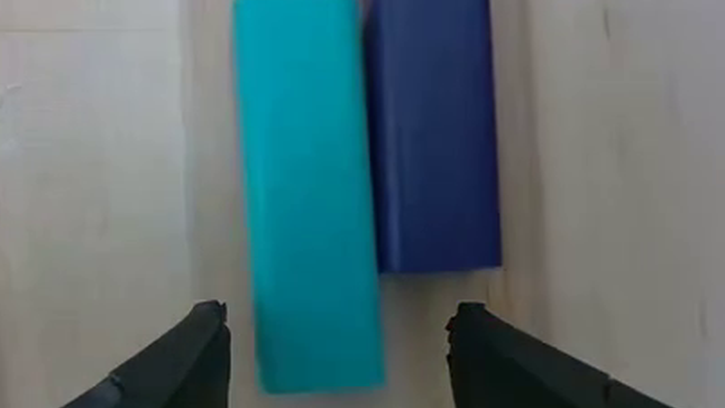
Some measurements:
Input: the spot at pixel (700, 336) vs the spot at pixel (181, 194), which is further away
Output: The spot at pixel (700, 336)
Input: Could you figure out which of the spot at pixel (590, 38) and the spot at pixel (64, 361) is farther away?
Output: The spot at pixel (590, 38)
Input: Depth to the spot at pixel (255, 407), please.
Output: 4.7 inches
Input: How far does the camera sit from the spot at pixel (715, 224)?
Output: 5.7 inches
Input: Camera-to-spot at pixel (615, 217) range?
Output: 5.5 inches
